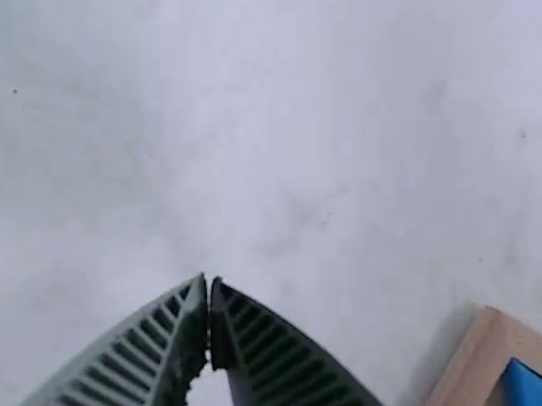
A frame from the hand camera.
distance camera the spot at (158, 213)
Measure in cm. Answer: It's about 15.0 centimeters away.
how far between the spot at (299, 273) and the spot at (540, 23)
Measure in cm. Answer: Around 10.2 centimeters.
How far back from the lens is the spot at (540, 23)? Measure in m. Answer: Approximately 0.169 meters.
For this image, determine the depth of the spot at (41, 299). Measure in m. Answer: About 0.145 meters from the camera.
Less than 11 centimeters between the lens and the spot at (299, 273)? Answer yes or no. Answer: no
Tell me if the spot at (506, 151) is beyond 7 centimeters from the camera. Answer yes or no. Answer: yes
